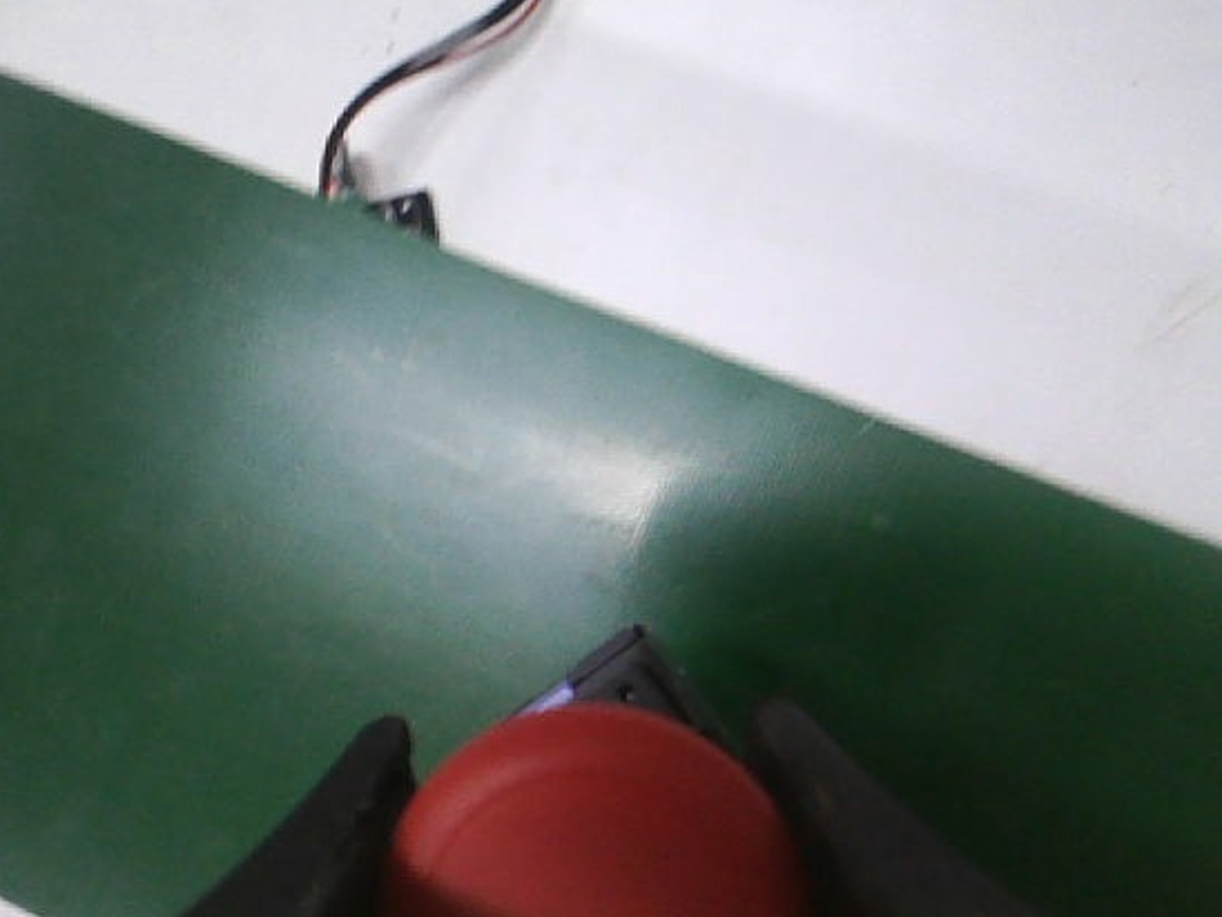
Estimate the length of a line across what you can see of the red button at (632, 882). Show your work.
Real span ≈ 3.4 cm
Endpoints: (386, 882), (803, 882)
Span in pixels = 803 − 386 = 417 px
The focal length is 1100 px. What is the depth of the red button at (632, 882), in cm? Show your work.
Distance from the camera = focal length × real span / span in pixels = 1100 × 3.4 / 417 = 9.0 cm
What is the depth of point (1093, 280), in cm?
26.0
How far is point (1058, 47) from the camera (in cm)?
26.4
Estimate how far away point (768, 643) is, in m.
0.20
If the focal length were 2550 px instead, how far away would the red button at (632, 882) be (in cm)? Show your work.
Distance from the camera = focal length × real span / span in pixels = 2550 × 3.4 / 417 = 20.8 cm
